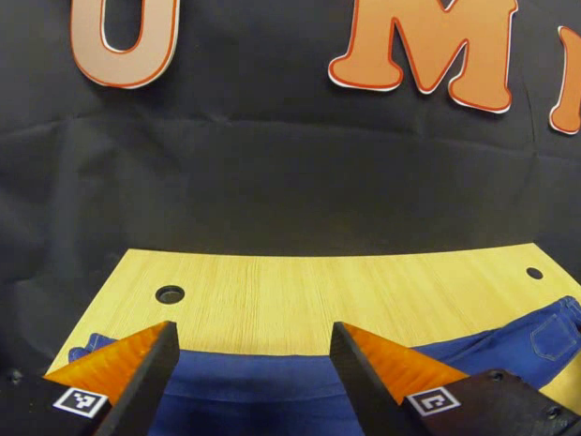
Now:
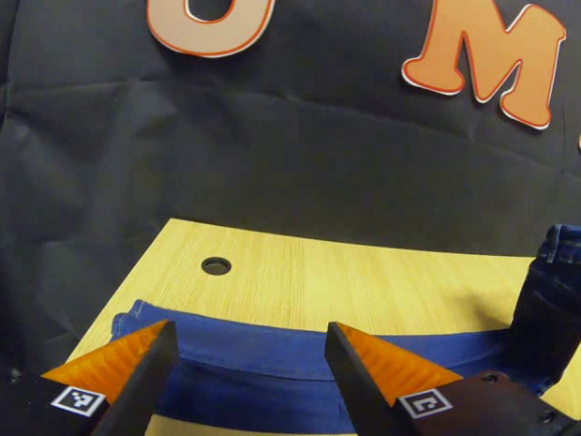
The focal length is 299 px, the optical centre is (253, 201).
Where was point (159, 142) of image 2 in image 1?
[101, 176]
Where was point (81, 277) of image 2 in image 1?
[57, 313]
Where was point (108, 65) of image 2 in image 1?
[42, 105]
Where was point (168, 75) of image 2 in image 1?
[100, 109]
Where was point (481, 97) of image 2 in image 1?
[425, 88]
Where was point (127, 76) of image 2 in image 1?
[64, 115]
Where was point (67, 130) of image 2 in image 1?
[16, 173]
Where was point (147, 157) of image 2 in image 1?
[92, 193]
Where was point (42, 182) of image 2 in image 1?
[4, 225]
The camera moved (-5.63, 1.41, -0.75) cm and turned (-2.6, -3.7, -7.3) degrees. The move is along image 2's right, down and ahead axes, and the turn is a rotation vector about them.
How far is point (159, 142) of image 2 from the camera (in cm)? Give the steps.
In image 1: (101, 176)
Lens distortion: too large to triangulate
Depth by eye ≈ 45.1 cm
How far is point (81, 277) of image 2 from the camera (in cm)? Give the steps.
In image 1: (57, 313)
Lens distortion: too large to triangulate
Depth by eye ≈ 61.0 cm
